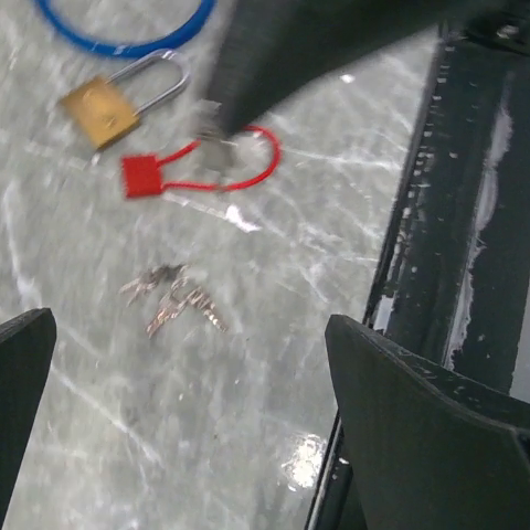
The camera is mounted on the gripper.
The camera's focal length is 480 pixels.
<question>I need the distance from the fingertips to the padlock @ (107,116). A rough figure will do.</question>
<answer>304 mm</answer>
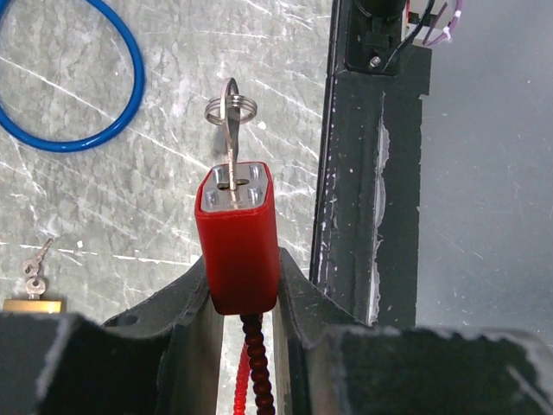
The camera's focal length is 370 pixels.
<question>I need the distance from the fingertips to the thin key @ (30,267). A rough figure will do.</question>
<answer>346 mm</answer>
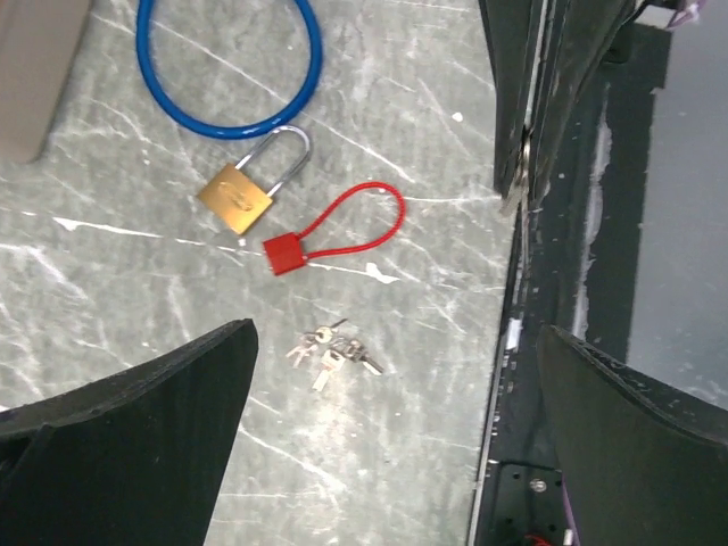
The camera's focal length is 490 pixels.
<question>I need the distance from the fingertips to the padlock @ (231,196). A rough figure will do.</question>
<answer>362 mm</answer>
